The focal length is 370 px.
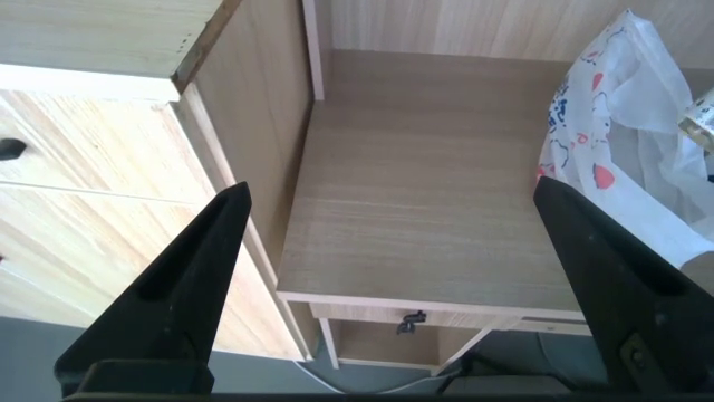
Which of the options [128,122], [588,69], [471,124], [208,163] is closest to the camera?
[128,122]

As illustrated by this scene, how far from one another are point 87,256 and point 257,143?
312 millimetres

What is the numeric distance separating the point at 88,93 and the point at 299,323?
58.6cm

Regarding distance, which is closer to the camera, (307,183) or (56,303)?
(307,183)

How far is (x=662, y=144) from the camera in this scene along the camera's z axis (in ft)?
1.636

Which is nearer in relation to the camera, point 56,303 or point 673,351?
point 673,351

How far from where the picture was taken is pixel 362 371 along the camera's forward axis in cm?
101.1

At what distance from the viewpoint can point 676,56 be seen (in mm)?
627

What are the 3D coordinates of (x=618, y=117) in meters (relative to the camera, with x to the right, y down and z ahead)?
(0.383, -0.129, 0.530)

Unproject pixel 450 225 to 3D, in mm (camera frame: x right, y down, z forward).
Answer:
(121, 22, 463)

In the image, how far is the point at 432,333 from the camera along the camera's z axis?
959 mm

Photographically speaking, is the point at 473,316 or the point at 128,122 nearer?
the point at 128,122

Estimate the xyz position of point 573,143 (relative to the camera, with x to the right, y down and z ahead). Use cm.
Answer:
(26.2, -7.5, 43.7)

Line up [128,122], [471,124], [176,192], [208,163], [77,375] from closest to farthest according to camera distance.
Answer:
[77,375]
[128,122]
[208,163]
[176,192]
[471,124]

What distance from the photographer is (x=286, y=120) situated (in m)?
0.476

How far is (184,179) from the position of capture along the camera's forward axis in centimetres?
31.6

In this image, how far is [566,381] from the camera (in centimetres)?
98.9

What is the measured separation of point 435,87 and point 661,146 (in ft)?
1.064

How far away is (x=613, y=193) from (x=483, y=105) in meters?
0.258

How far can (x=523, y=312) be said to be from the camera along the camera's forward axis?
40.9cm

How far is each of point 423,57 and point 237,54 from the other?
1.410 feet

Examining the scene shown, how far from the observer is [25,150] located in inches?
12.19

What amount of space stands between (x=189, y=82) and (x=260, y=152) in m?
0.157
